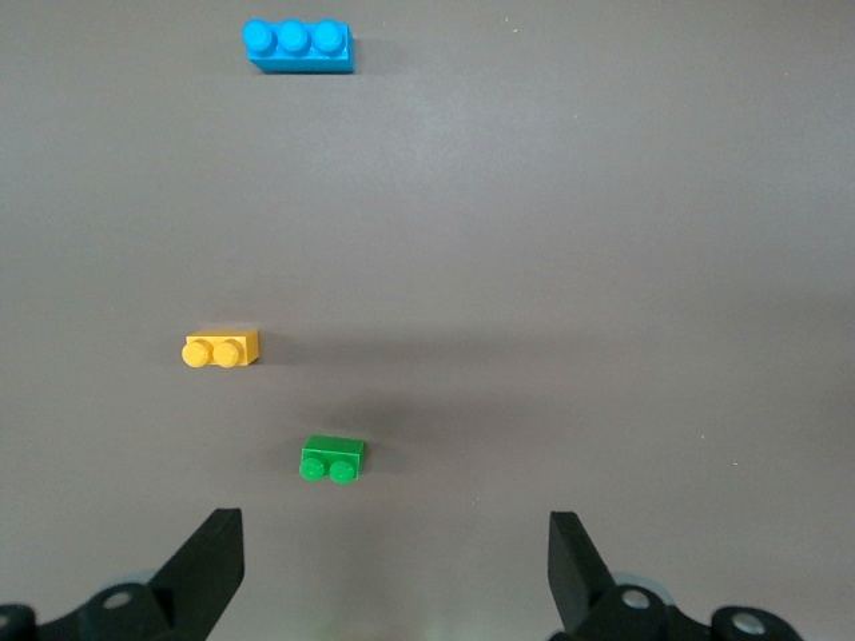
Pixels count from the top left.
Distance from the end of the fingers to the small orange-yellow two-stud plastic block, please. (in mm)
About 413 mm
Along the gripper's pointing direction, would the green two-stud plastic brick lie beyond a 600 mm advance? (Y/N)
N
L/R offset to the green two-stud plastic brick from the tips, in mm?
Left by 97 mm
